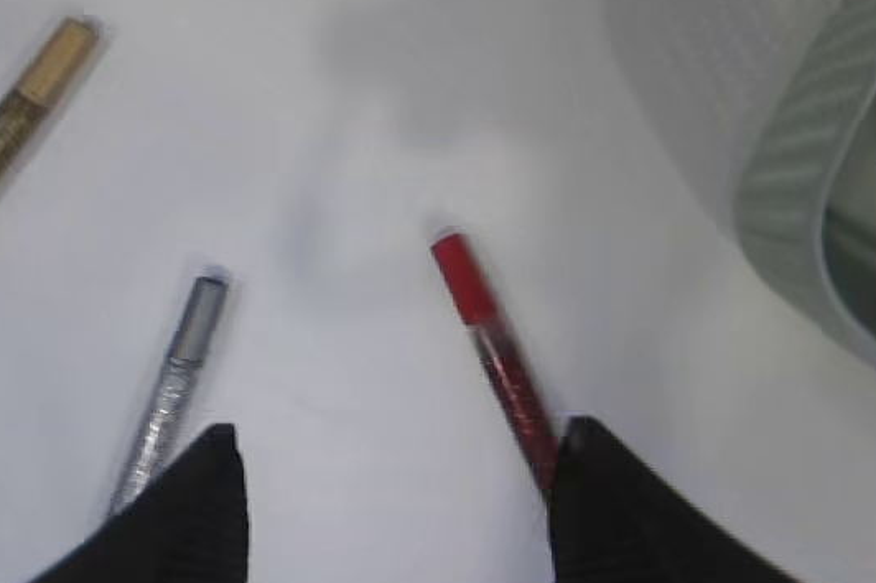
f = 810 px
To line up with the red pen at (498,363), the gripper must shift right.
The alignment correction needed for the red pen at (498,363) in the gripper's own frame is 0.040 metres right and 0.079 metres down.
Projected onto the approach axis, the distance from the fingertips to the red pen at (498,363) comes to 0.155 metres.
